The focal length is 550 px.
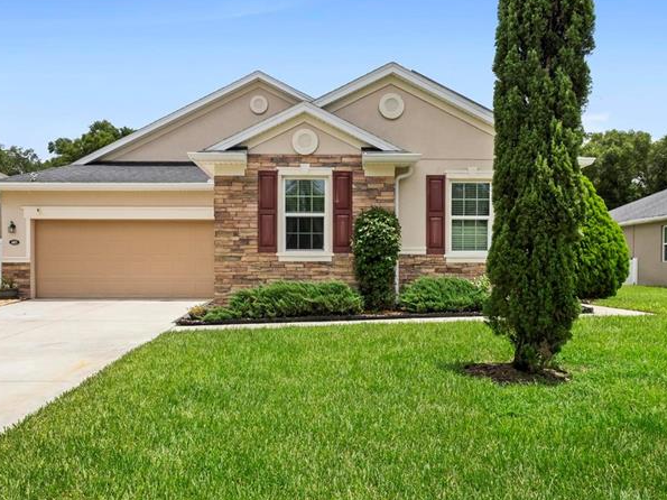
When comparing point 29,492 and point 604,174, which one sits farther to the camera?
point 604,174

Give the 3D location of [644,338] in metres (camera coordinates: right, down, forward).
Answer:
(3.97, 1.14, 7.19)

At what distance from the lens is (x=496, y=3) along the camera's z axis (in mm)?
5831

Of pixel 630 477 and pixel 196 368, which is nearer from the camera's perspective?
pixel 630 477

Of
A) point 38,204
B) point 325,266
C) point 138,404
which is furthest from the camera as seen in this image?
point 38,204

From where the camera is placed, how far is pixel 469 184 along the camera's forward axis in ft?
41.4

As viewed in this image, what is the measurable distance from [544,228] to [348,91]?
852cm

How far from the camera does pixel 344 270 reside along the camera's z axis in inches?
459

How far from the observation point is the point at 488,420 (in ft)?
13.4

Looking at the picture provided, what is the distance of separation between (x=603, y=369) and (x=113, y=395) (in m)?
4.74

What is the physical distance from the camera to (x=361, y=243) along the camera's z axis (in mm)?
11267

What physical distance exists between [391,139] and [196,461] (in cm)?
1065

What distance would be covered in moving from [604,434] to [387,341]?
3738 mm

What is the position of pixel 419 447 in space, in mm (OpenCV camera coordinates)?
(552, 1276, 3520)

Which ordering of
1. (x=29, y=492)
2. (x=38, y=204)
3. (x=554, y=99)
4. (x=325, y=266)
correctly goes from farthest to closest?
1. (x=38, y=204)
2. (x=325, y=266)
3. (x=554, y=99)
4. (x=29, y=492)

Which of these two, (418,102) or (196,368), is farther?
(418,102)

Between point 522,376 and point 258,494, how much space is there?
342cm

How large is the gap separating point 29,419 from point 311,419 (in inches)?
86.8

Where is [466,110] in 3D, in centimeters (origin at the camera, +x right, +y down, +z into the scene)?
(297, -310, 1265)

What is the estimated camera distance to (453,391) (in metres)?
4.86

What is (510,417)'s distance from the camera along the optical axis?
419 cm

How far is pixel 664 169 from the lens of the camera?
103ft

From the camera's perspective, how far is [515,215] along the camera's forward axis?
5.46 m
